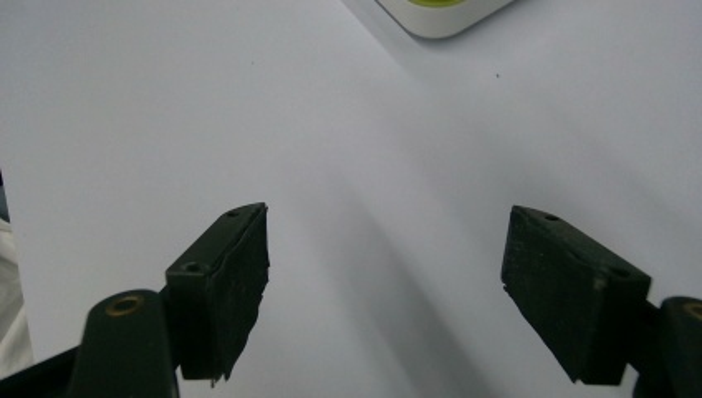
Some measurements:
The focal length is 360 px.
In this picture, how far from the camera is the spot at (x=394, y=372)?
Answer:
13.9cm
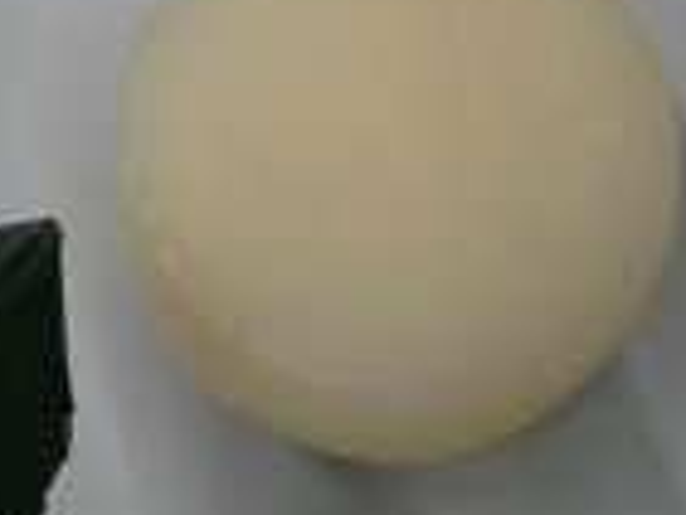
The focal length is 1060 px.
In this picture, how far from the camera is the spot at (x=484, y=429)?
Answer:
11.1cm
